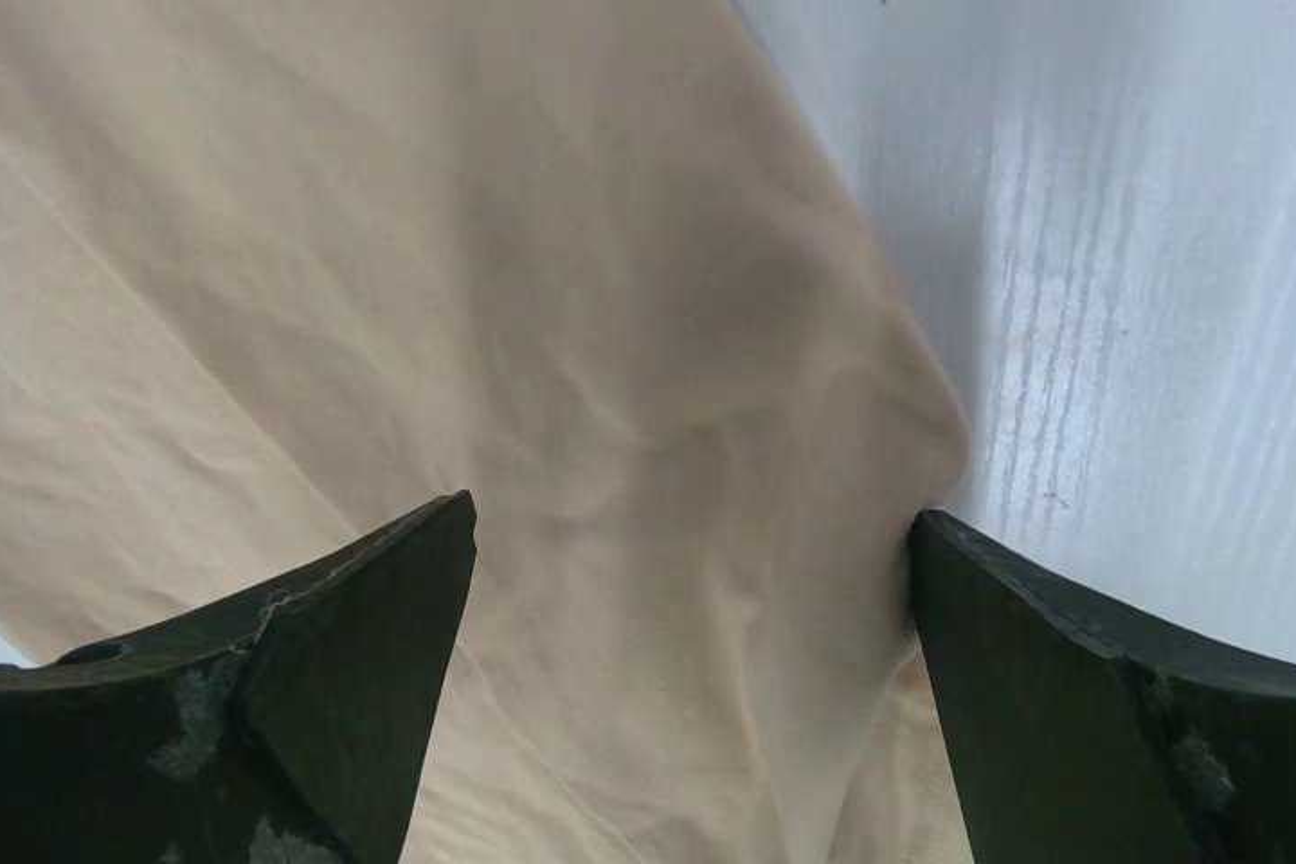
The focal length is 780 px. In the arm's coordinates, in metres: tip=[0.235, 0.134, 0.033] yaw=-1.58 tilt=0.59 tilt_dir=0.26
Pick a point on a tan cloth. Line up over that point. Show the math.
Tan cloth: at (387, 252)
Going straight down, the gripper lands at: (701, 491)
Offset right in the picture ~ -0.064 m
Offset up in the picture ~ 0.048 m
Picture right, in the arm's axes = (cos(yaw), sin(yaw)) = (cos(-1.58), sin(-1.58)) = (-0.009, -1.000)
Picture up, in the arm's axes = (-sin(yaw), cos(yaw)) = (1.000, -0.009)
Move = offset right * picture right + offset up * picture up = -0.064 * (-0.009, -1.000) + 0.048 * (1.000, -0.009) = (0.049, 0.064) m
Goal = tip + move = (0.235, 0.134) + (0.049, 0.064) = (0.284, 0.198) m
Length of the move = sqrt(0.049**2 + 0.064**2) = 0.081 m
Lined up to begin with (within 0.02 m)? 0.081 >= 0.02, so no
